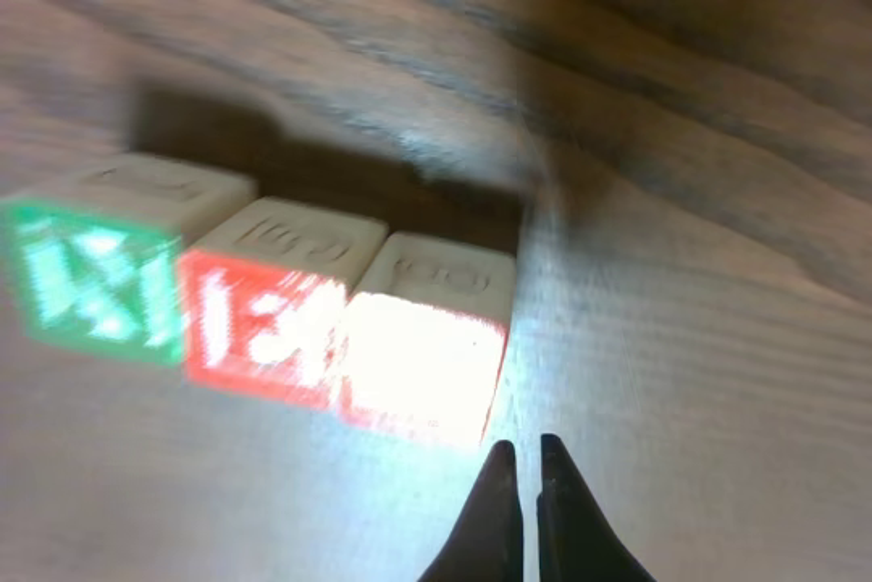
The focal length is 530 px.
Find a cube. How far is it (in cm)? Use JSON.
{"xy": [102, 223], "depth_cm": 9.0}
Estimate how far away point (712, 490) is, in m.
0.154
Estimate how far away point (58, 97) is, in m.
0.109
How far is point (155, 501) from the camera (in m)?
0.169
